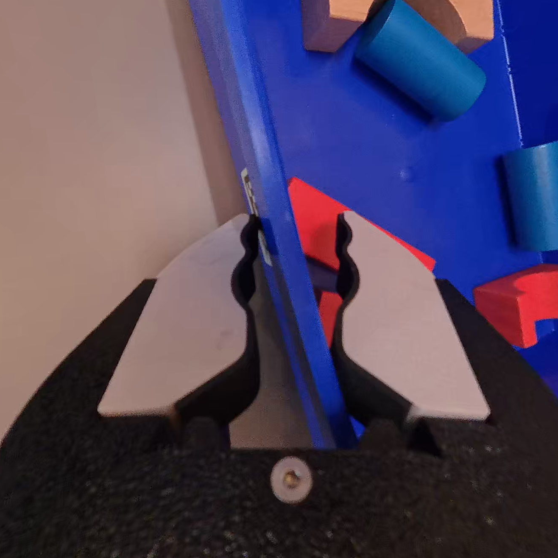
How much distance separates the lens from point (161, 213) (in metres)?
0.169

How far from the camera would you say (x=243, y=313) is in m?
0.083

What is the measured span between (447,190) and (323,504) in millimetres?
194

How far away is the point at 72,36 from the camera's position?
14.8cm

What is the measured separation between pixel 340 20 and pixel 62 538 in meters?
0.175

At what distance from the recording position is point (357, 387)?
7.1cm

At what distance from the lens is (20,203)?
15.6 centimetres

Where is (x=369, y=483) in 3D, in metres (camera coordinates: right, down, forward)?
(0.013, 0.028, 0.051)

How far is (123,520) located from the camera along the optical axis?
0.050 m

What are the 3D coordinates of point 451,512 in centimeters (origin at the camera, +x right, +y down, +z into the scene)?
(2.3, 3.1, 4.8)

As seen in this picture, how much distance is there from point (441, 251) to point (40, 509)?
0.670ft

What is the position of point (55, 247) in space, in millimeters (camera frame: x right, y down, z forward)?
(-102, -16, 162)

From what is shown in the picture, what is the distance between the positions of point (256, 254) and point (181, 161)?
3.09 inches

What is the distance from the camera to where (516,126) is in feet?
0.662

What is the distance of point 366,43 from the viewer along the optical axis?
0.488 feet

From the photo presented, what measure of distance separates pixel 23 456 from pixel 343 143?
0.169 meters

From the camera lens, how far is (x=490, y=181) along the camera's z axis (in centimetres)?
20.3

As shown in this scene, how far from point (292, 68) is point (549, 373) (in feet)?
0.731
